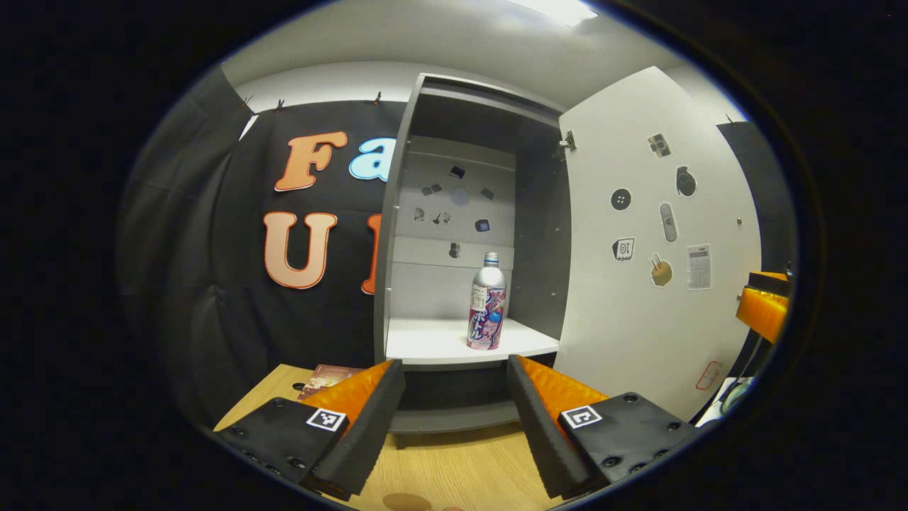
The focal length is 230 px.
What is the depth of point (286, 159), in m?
0.669
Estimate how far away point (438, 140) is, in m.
0.650
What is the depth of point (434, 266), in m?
0.618
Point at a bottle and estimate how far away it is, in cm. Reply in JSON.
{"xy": [486, 304], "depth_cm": 39.2}
